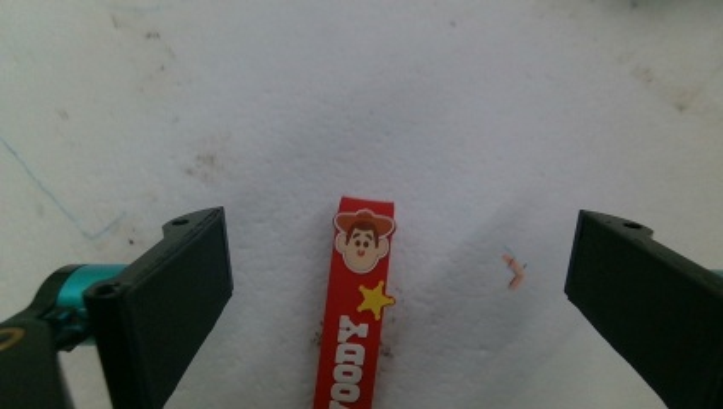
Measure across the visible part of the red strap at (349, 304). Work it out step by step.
Actual size ≈ 1.6 cm
Endpoints: (327, 302), (383, 308)
Size in the image = √((383 - 327)² + (308 - 302)²) = 56 px
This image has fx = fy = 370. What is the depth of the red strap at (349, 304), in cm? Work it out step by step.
Depth = focal length × actual size / size in the image = 370 × 1.6 / 56 = 10.6 cm
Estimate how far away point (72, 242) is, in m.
0.119
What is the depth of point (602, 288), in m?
0.083
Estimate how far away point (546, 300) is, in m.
0.120
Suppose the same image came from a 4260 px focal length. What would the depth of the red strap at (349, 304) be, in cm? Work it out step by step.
Depth = focal length × actual size / size in the image = 4260 × 1.6 / 56 = 121.7 cm
